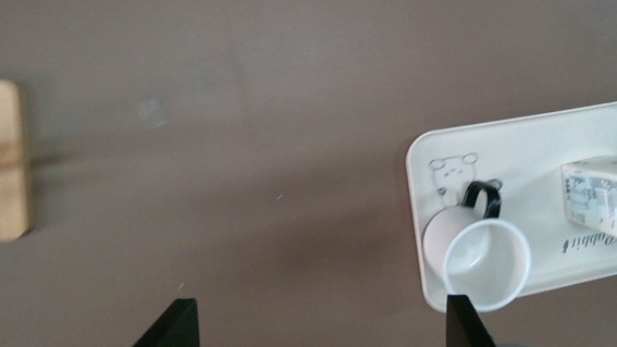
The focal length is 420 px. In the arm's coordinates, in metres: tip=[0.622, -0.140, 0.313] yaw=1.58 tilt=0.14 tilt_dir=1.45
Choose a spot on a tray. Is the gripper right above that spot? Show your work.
Tray: at (520, 152)
Going straight down, the gripper lands at: (304, 174)
Gap right in the image ~ 0.261 m
Gap up in the image ~ 0.014 m
Image right, in the arm's axes = (cos(yaw), sin(yaw)) = (cos(1.58), sin(1.58)) = (-0.009, 1.000)
Image up, in the arm's axes = (-sin(yaw), cos(yaw)) = (-1.000, -0.009)
Move = gap right * image right + gap up * image up = 0.261 * (-0.009, 1.000) + 0.014 * (-1.000, -0.009) = (-0.016, 0.261) m
Target = tip + move = (0.622, -0.140) + (-0.016, 0.261) = (0.606, 0.121) m
Distance to move = sqrt((-0.016)**2 + 0.261**2) = 0.261 m
Lined up (within 0.02 m)? 0.261 >= 0.02, so no
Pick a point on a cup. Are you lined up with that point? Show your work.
Cup: at (480, 256)
Going straight down, the gripper lands at: (304, 174)
Gap right in the image ~ 0.210 m
Gap up in the image ~ -0.112 m
Image right, in the arm's axes = (cos(yaw), sin(yaw)) = (cos(1.58), sin(1.58)) = (-0.009, 1.000)
Image up, in the arm's axes = (-sin(yaw), cos(yaw)) = (-1.000, -0.009)
Move = gap right * image right + gap up * image up = 0.210 * (-0.009, 1.000) + (-0.112) * (-1.000, -0.009) = (0.110, 0.211) m
Target = tip + move = (0.622, -0.140) + (0.110, 0.211) = (0.732, 0.071) m
Distance to move = sqrt(0.110**2 + 0.211**2) = 0.238 m
Lined up (within 0.02 m)? 0.238 >= 0.02, so no
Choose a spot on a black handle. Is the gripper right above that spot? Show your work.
Black handle: at (474, 188)
Going straight down, the gripper lands at: (304, 174)
Gap right in the image ~ 0.196 m
Gap up in the image ~ -0.024 m
Image right, in the arm's axes = (cos(yaw), sin(yaw)) = (cos(1.58), sin(1.58)) = (-0.009, 1.000)
Image up, in the arm's axes = (-sin(yaw), cos(yaw)) = (-1.000, -0.009)
Move = gap right * image right + gap up * image up = 0.196 * (-0.009, 1.000) + (-0.024) * (-1.000, -0.009) = (0.022, 0.196) m
Target = tip + move = (0.622, -0.140) + (0.022, 0.196) = (0.644, 0.056) m
Distance to move = sqrt(0.022**2 + 0.196**2) = 0.197 m
Lined up (within 0.02 m)? 0.197 >= 0.02, so no
